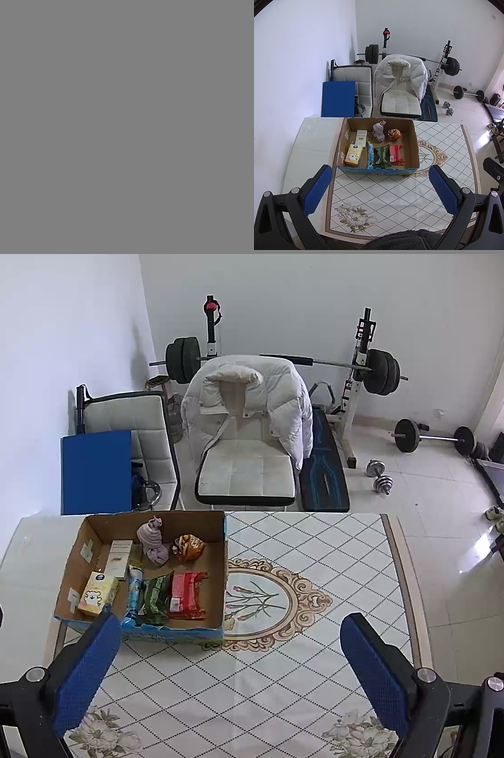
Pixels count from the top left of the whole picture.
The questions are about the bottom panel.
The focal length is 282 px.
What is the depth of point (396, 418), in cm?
201.2
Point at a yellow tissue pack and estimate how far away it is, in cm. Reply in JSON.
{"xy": [97, 595], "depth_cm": 53.9}
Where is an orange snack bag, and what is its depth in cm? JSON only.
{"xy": [188, 546], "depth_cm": 59.7}
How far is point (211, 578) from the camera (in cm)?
60.3
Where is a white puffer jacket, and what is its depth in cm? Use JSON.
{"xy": [247, 405], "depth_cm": 118.1}
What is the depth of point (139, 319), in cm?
141.8
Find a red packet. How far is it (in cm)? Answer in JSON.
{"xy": [187, 595], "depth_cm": 54.8}
